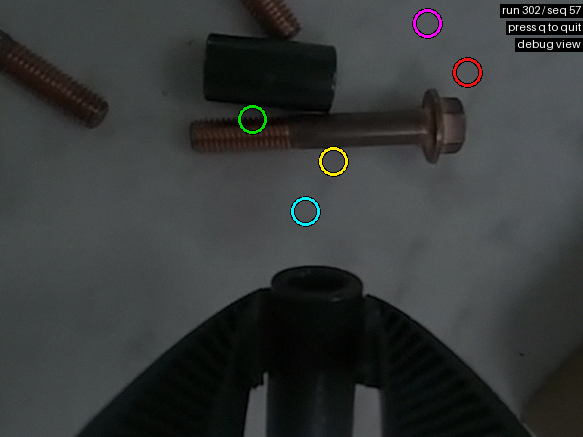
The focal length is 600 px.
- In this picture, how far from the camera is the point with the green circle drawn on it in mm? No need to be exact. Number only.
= 157
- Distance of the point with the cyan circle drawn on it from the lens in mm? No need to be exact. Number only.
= 167
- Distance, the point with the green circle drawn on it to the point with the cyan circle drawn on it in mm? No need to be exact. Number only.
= 29
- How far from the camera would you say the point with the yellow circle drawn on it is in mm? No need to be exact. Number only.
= 166
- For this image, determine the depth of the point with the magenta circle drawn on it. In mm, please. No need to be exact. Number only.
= 162
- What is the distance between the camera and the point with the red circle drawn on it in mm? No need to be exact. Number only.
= 163
